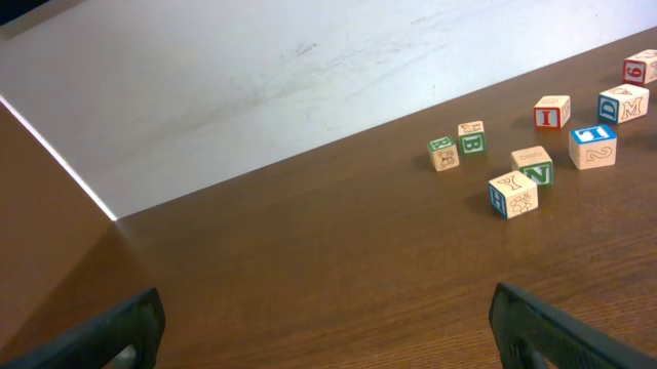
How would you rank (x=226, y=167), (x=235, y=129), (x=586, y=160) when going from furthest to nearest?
1. (x=226, y=167)
2. (x=235, y=129)
3. (x=586, y=160)

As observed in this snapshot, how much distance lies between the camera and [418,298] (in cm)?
28.4

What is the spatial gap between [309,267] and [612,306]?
0.846 feet

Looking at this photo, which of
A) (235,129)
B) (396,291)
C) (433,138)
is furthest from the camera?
(235,129)

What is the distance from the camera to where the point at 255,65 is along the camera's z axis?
1.816 ft

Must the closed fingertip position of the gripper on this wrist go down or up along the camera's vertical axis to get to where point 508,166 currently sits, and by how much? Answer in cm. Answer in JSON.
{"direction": "up", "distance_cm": 5.6}

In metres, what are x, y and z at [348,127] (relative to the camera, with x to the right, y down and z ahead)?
(0.036, -0.106, 0.612)

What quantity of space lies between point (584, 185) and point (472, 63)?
314 millimetres

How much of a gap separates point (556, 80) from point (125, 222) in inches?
32.44

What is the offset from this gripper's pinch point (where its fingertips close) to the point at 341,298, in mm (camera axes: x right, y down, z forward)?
(13, 74, 220)

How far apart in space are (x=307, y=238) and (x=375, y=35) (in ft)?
1.13

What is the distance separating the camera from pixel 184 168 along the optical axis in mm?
652

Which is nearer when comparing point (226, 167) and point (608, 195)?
point (608, 195)

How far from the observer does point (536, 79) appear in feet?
1.75

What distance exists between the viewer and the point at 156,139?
0.62 m

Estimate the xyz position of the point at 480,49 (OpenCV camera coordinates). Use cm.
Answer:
(25.0, -22.4, 54.5)

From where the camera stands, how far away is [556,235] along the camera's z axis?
28.4cm

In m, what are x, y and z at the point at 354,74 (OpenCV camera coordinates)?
(0.043, -0.188, 0.563)

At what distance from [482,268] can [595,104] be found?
30.3cm

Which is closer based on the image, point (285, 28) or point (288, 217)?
point (288, 217)

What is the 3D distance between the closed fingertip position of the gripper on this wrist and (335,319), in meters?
0.22

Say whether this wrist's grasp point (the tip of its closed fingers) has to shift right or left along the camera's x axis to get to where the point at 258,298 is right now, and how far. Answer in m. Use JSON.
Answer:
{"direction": "left", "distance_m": 0.075}

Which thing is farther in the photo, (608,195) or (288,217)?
(288,217)

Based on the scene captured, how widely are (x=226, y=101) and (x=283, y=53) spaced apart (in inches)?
5.24

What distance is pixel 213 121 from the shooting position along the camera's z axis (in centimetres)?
60.2

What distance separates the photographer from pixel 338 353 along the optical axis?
10.64 inches

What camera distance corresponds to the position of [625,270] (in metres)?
0.24
